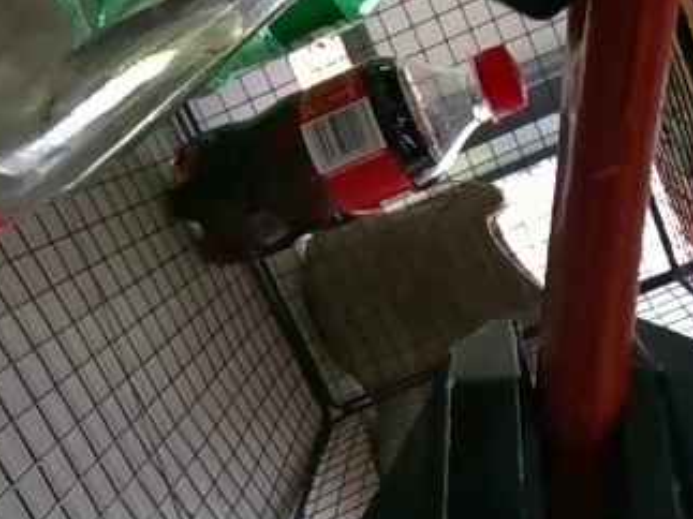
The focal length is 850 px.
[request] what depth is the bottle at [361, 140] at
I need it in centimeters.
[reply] 33.8 centimeters
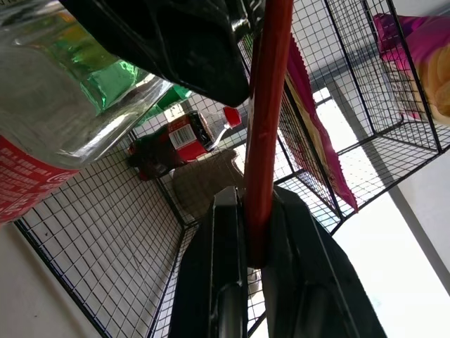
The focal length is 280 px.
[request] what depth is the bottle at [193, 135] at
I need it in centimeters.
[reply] 34.1 centimeters
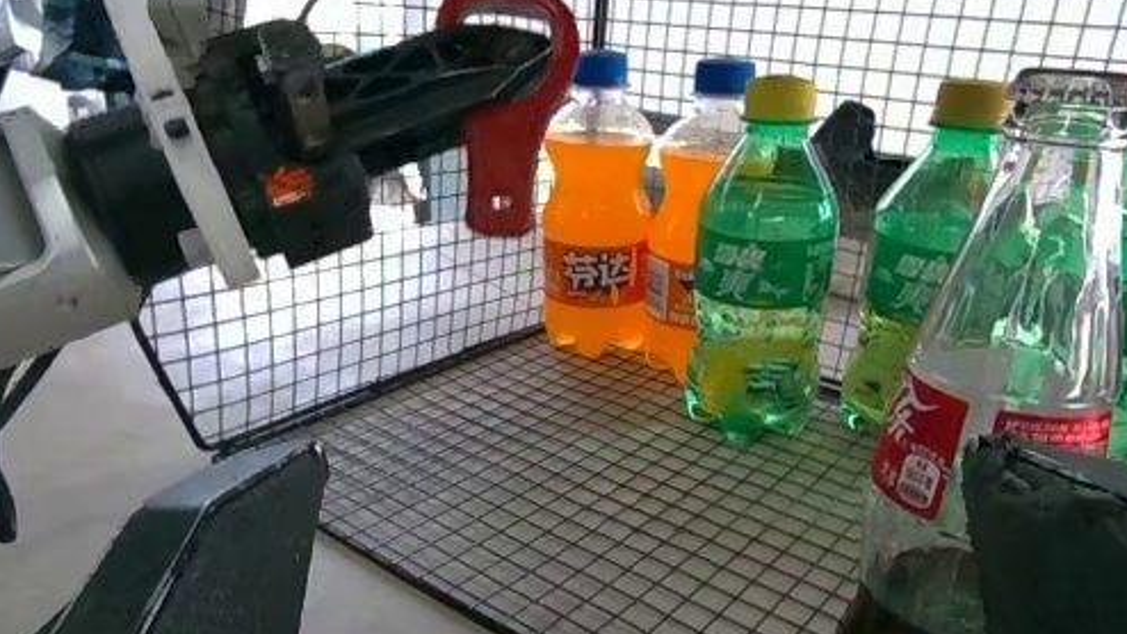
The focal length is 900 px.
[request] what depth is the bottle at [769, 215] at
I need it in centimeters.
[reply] 36.8 centimeters
